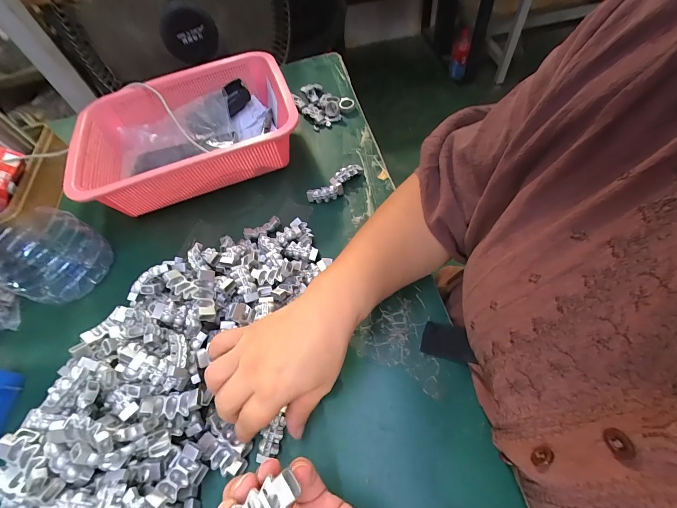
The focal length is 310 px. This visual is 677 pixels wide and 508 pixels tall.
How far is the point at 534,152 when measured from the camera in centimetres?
19.6

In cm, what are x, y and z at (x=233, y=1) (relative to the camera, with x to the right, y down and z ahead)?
(-21.3, -51.2, 63.9)

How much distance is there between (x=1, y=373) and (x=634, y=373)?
534mm

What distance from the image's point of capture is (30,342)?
374 mm

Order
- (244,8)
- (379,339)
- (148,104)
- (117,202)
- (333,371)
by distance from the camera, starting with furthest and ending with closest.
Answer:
(244,8)
(148,104)
(117,202)
(379,339)
(333,371)

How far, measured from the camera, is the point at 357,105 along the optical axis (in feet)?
1.707

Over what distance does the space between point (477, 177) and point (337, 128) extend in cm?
30.3

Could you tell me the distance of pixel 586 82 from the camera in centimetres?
17.2

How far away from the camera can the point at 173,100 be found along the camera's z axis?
0.513 meters

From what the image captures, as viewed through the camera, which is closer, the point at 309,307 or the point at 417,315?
the point at 309,307

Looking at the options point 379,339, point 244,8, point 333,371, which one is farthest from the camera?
point 244,8

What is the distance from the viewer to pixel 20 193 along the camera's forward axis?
0.427 metres

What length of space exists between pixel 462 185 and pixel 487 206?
48 mm

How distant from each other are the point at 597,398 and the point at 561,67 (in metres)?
0.188

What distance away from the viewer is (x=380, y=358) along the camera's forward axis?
1.029ft

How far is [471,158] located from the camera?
10.41 inches

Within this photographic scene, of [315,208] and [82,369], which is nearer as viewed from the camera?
[82,369]

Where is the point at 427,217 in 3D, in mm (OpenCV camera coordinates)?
(85, -34, 299)

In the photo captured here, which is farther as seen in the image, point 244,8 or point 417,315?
point 244,8

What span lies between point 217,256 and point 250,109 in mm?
287

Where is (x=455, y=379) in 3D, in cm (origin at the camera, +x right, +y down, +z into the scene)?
(11.0, 11.8, 29.4)

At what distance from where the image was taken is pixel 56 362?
35.9 centimetres

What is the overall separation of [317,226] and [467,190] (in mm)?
188
